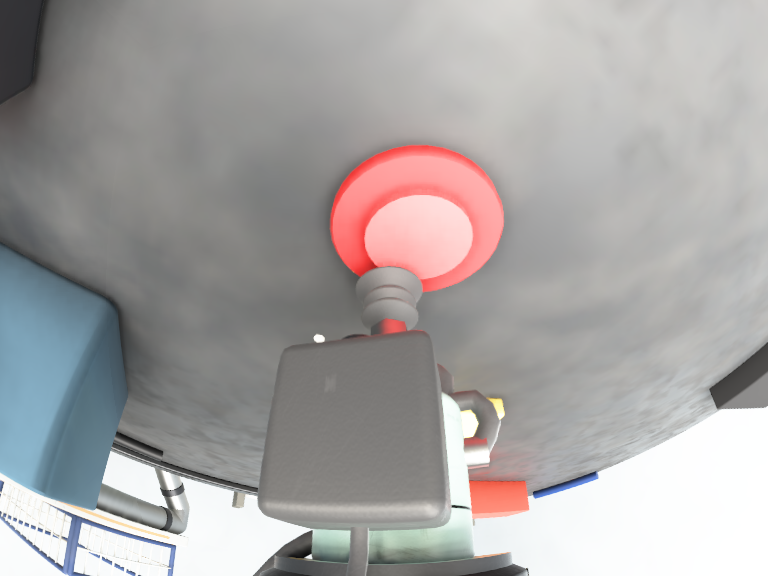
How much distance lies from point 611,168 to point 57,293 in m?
0.257

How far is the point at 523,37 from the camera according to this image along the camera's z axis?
0.074 m

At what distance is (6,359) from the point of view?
0.095 metres

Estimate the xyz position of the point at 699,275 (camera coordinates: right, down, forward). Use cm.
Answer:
(17.3, -0.7, 14.0)

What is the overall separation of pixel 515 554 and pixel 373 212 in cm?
155.6

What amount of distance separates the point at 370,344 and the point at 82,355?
15.7 centimetres

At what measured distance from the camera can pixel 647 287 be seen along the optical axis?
14.7 cm

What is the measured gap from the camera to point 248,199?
114mm

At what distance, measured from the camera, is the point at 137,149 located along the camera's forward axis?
0.096 m

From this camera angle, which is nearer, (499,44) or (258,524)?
(499,44)

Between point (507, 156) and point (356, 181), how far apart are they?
49 millimetres

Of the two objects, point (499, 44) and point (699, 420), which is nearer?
point (499, 44)

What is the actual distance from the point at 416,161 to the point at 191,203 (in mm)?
82

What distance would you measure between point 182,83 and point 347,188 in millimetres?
63

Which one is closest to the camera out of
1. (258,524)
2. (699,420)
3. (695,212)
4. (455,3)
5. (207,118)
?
(455,3)

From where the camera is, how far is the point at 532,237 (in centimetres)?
12.6

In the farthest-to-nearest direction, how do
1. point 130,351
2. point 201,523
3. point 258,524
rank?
point 258,524 > point 201,523 > point 130,351

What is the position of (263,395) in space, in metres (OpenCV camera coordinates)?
(-0.082, 0.073, 0.224)

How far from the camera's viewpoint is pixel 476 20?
7.2 centimetres

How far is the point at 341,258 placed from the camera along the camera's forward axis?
5.02 inches

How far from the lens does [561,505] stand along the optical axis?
1.033 metres

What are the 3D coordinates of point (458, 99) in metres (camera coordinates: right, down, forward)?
(0.021, -0.054, 0.090)

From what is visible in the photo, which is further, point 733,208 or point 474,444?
point 733,208
